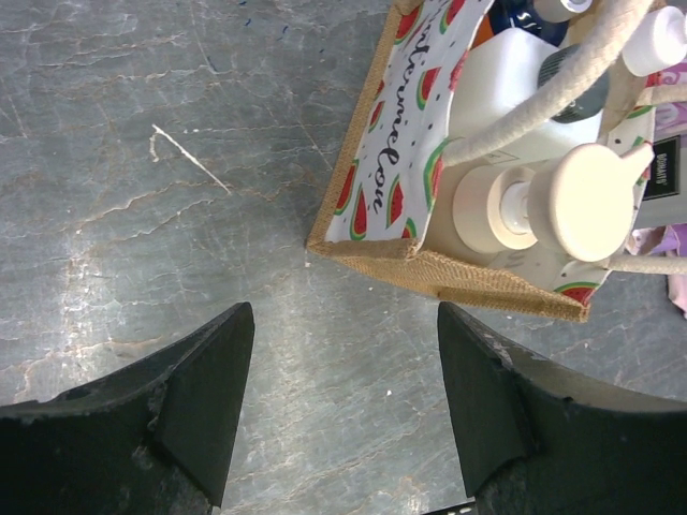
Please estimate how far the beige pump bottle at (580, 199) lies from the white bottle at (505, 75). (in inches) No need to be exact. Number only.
3

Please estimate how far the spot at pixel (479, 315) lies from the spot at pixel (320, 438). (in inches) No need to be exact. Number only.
7

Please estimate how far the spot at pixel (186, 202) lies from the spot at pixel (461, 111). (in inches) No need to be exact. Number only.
8

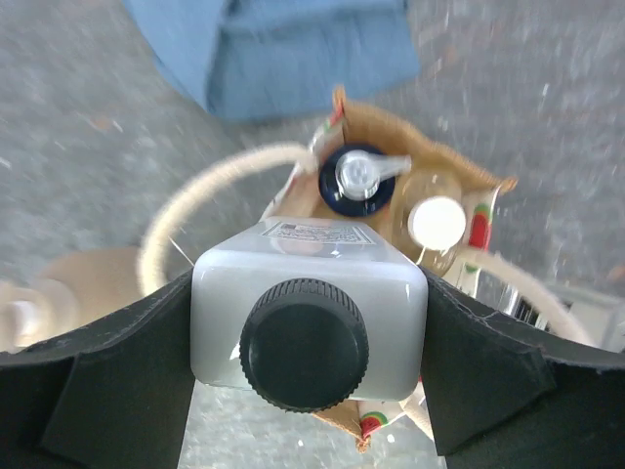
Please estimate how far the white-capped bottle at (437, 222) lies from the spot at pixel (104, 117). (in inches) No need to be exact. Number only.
15

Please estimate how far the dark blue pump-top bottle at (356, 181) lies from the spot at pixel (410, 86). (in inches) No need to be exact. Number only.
9

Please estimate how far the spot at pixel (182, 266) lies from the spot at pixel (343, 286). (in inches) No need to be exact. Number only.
14

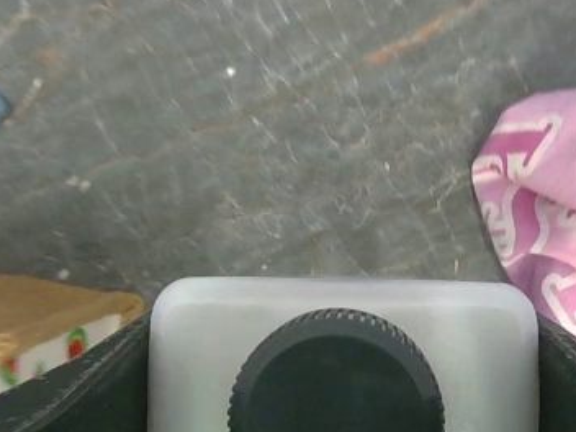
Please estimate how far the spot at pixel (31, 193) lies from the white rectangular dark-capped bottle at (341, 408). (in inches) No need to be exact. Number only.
13

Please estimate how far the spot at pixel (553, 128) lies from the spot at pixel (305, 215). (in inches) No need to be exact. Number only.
6

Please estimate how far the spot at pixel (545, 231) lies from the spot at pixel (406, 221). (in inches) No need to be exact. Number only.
3

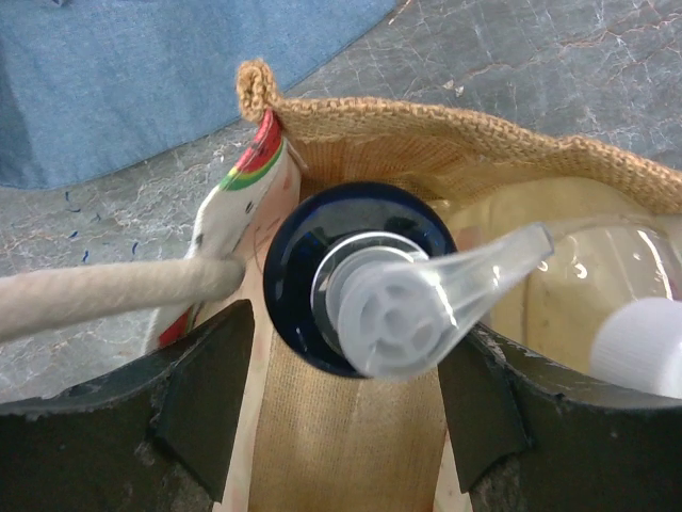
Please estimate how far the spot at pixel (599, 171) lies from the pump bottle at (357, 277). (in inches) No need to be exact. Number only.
3

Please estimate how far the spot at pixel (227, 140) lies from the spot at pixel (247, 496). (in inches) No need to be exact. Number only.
8

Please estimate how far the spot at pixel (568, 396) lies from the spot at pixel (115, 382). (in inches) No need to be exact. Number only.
3

